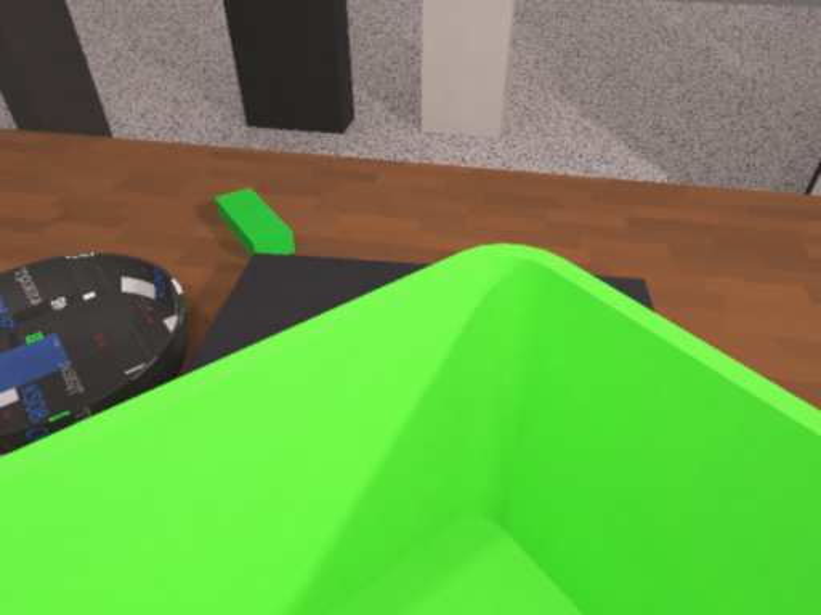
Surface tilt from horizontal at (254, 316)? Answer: 0 deg
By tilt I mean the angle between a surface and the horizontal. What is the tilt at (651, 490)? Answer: 90 deg
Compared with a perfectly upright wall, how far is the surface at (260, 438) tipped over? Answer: 0 deg
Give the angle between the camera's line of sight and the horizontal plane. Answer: 39 deg
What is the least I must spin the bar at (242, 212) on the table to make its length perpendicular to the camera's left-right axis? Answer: 33 deg
